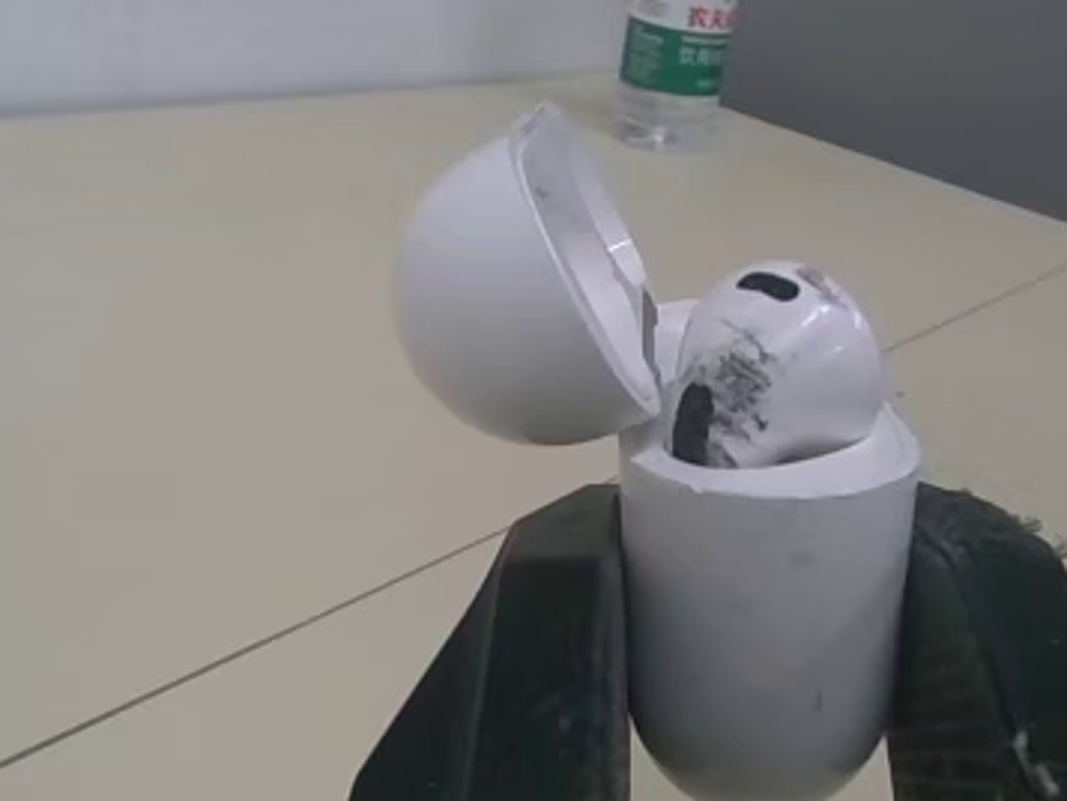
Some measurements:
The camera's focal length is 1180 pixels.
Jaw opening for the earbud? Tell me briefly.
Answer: I'd estimate 1.3 cm.
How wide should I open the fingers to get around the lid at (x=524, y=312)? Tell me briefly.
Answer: Around 1.7 cm, I'd say.
